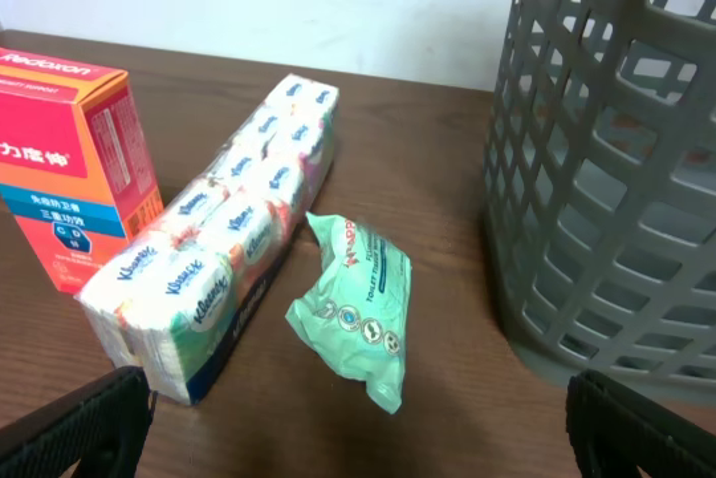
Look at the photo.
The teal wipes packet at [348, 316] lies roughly 13 cm from the fingertips.
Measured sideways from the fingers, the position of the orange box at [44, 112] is 14 cm left.
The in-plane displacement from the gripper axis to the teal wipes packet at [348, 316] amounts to 1 cm left and 6 cm down.
